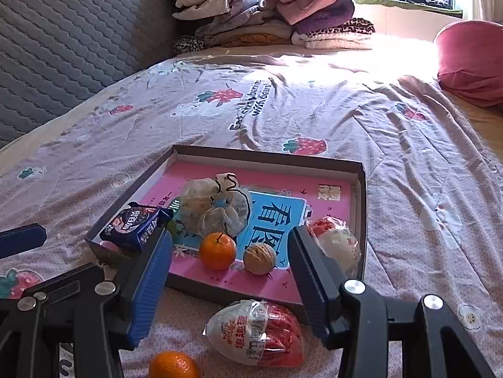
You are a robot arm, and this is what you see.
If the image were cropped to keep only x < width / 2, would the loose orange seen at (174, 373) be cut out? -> no
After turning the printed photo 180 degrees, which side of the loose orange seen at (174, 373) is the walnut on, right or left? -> left
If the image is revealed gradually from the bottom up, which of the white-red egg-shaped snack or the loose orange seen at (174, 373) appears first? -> the loose orange
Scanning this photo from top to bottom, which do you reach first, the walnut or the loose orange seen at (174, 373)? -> the walnut
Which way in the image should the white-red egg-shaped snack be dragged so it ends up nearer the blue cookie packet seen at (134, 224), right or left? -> left
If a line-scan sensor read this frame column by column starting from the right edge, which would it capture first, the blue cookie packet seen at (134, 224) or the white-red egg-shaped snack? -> the white-red egg-shaped snack
